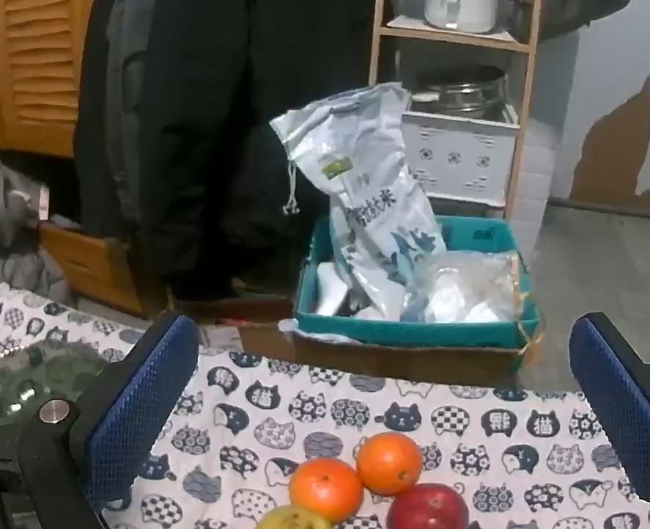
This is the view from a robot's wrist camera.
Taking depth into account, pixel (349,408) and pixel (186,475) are 7 inches apart.
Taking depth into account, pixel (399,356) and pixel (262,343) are 13 inches apart.
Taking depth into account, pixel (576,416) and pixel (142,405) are 19 inches apart.
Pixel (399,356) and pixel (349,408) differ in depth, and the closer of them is pixel (349,408).
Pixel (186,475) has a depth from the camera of 16 inches.
